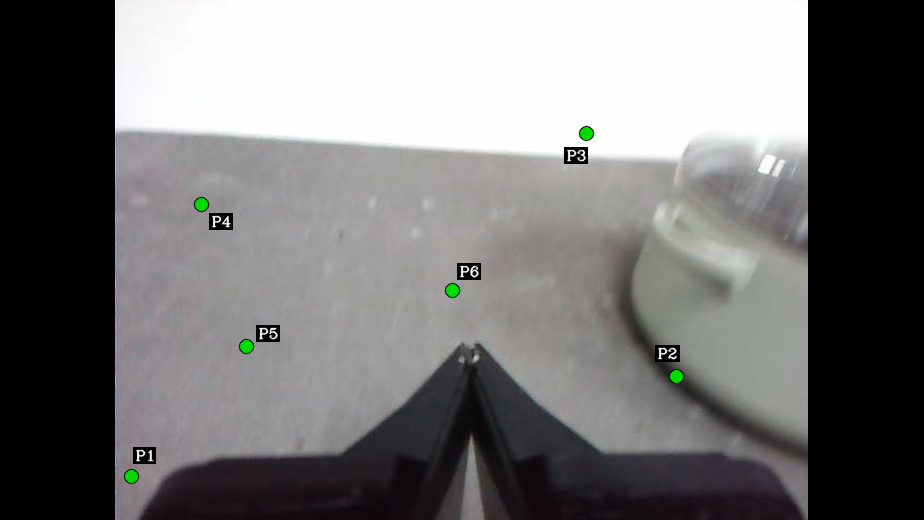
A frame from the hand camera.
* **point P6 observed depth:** 44 centimeters
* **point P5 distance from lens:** 35 centimeters
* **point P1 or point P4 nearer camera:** point P1
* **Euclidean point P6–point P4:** 30 centimeters
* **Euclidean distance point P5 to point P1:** 11 centimeters
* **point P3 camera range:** 78 centimeters
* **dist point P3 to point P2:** 50 centimeters
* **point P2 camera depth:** 38 centimeters
